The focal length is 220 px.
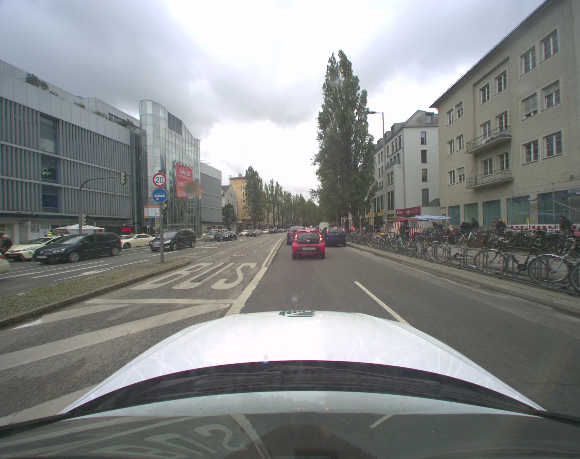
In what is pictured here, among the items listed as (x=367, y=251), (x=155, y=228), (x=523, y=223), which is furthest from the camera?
(x=155, y=228)

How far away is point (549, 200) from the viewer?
53.6 feet

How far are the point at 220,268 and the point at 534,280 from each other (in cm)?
888

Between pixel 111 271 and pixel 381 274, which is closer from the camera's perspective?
pixel 381 274

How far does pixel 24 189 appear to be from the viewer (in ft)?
88.2

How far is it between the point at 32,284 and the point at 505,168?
105 ft

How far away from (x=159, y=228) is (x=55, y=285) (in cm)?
3886

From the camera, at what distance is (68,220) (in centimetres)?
3164

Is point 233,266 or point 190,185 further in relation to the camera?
point 190,185

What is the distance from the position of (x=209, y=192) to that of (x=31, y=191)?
3732 cm

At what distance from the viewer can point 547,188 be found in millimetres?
17500

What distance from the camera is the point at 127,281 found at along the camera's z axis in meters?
5.93

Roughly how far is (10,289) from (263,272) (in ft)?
23.8

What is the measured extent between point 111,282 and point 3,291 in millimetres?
3421

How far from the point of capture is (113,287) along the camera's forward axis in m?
5.50

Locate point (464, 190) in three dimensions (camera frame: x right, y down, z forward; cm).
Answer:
(2044, -440, 2598)

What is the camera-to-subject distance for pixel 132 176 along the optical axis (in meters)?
8.62

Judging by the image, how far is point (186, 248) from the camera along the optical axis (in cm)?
1923

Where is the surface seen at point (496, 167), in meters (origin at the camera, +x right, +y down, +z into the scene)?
(20.71, -6.17, 22.23)

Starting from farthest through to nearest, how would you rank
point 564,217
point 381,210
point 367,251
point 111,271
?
point 381,210
point 564,217
point 367,251
point 111,271

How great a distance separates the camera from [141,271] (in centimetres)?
736

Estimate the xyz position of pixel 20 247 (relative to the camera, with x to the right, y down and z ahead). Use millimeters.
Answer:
(-18009, 1245, 14262)
